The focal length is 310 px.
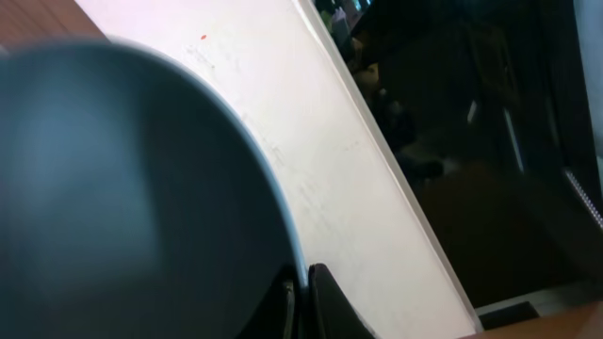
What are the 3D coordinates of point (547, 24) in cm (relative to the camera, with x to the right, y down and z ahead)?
(172.1, -103.0, 213.6)

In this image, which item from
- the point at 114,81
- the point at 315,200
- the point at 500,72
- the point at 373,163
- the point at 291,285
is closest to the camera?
the point at 291,285

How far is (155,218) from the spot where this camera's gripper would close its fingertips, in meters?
0.09

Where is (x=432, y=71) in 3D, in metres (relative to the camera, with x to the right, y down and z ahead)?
(0.967, -0.741, 2.283)

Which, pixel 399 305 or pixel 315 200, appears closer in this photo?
pixel 315 200

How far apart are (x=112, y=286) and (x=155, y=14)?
1.935 feet

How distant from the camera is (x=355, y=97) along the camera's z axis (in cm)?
65.1

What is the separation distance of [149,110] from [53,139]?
0.160 ft

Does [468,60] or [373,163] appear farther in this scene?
[468,60]

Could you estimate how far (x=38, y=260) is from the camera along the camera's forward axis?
14.1cm

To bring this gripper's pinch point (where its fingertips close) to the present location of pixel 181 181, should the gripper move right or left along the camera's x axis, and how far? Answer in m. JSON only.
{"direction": "left", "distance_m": 0.056}

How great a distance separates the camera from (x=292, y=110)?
2.180 feet

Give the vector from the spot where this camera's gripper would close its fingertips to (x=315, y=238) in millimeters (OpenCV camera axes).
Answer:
(33, 159, 763)

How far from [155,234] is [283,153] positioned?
583mm

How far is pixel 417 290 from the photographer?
96.6 centimetres

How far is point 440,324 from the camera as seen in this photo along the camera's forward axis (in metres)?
1.06

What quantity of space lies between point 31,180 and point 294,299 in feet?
0.47

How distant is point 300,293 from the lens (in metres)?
0.08

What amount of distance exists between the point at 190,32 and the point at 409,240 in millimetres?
740

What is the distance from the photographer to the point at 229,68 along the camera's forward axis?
0.62 m

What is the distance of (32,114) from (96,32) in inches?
22.80

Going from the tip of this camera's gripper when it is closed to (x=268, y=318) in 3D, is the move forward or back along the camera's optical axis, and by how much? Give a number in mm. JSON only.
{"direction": "back", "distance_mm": 34}

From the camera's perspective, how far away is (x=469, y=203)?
1106mm

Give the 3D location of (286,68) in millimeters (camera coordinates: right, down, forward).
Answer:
(-34, -205, 618)

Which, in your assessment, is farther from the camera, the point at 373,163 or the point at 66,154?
the point at 373,163

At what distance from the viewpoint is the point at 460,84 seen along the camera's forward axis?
7.713 feet

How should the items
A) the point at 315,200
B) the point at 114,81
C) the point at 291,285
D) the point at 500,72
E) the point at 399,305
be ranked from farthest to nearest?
the point at 500,72
the point at 399,305
the point at 315,200
the point at 114,81
the point at 291,285
